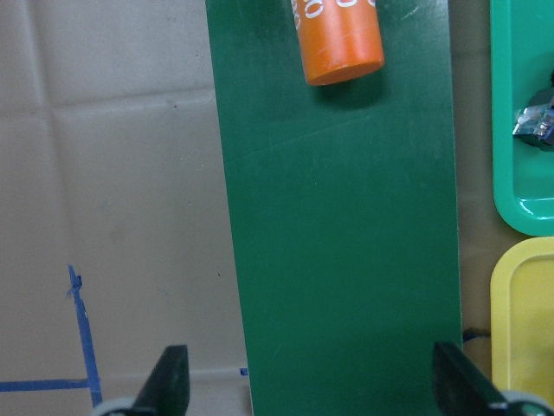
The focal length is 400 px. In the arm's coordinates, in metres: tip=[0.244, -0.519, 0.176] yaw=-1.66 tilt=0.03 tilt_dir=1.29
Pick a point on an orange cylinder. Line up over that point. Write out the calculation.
Orange cylinder: at (339, 35)
Where the gripper would land: (302, 280)
Gap right in the image ≈ 0.020 m
Gap up in the image ≈ 0.146 m
Image right, in the arm's axes = (cos(yaw), sin(yaw)) = (cos(-1.66), sin(-1.66)) = (-0.089, -0.996)
Image up, in the arm's axes = (-sin(yaw), cos(yaw)) = (0.996, -0.089)
Move = gap right * image right + gap up * image up = 0.020 * (-0.089, -0.996) + 0.146 * (0.996, -0.089) = (0.144, -0.033) m
Goal = tip + move = (0.244, -0.519) + (0.144, -0.033) = (0.388, -0.552) m
Length of the move = sqrt(0.144^2 + (-0.033)^2) = 0.148 m
Lined up already (within 0.02 m)? 0.148 >= 0.02, so no
